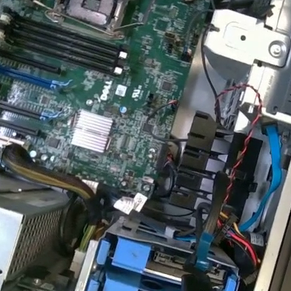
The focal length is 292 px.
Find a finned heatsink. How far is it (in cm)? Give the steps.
Position in the image: (92, 131)
Opposite edges: (74, 126), (108, 136)
Size in pixels = √((108 - 74)² + (136 - 126)²) = 35 px
Actual size ≈ 4.3 cm
Depth = focal length · actual size / size in pixels = 292 · 4.3 / 35 = 35.9 cm
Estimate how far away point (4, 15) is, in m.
0.347
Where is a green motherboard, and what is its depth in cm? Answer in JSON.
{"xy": [146, 104], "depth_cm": 36.8}
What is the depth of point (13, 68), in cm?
36.2
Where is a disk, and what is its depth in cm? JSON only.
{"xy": [132, 258], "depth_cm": 23.0}
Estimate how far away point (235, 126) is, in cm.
29.5
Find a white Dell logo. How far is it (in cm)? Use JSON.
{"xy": [108, 90], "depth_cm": 37.0}
